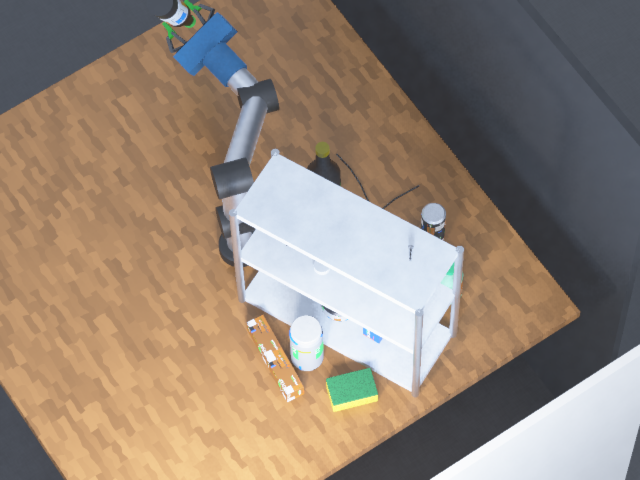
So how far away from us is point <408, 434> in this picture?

6.23 m from the camera.

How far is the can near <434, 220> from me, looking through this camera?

It's roughly 5.30 m from the lens.

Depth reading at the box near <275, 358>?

Estimated at 5.27 m.

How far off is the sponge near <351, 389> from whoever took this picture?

Somewhere near 5.23 m.

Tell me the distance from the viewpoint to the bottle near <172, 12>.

5.30 m.

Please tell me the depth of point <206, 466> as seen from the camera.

Its depth is about 5.20 m.

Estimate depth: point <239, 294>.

About 5.33 m from the camera.

